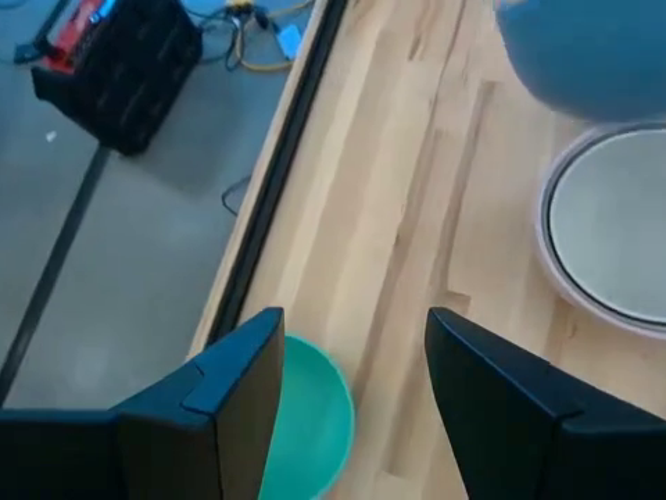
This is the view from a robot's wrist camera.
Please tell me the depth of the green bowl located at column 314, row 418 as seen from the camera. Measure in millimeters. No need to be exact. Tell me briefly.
Looks like 447 millimetres.

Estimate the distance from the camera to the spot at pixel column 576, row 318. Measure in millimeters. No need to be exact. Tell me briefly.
429 millimetres from the camera.

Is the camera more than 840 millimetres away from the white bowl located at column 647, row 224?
no

